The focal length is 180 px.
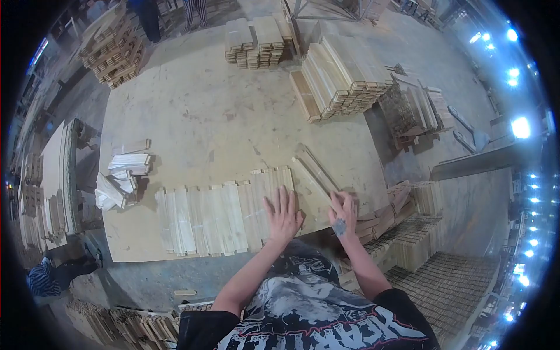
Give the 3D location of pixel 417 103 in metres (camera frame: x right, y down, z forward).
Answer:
(1.268, -0.683, 1.162)

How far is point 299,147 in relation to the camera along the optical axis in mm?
622

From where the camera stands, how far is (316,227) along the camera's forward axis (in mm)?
598

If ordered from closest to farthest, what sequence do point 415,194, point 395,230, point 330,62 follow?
point 330,62
point 415,194
point 395,230

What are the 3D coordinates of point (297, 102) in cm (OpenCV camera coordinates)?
(7.3, -29.9, 65.6)

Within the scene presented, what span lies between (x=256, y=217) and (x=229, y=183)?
14.4 centimetres

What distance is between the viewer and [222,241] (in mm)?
548

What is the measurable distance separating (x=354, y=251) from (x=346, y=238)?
1.93 inches

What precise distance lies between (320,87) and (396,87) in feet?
4.505

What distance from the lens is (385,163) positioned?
5.353ft

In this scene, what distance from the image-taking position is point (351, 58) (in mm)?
440

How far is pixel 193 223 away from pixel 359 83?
0.690 metres

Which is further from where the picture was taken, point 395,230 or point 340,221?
point 395,230

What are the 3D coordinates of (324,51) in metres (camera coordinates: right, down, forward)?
(0.152, -0.428, 0.481)

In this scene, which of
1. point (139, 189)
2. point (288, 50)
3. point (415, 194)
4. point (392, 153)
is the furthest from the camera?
point (392, 153)

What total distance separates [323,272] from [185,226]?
1.578ft

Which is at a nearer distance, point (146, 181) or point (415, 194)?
point (146, 181)

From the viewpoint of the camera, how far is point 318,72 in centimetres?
51.9

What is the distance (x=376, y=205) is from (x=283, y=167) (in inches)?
15.76

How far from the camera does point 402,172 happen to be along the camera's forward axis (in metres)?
1.629

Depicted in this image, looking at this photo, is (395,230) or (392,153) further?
(392,153)

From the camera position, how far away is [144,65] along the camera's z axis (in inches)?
22.92

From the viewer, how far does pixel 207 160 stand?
23.20 inches
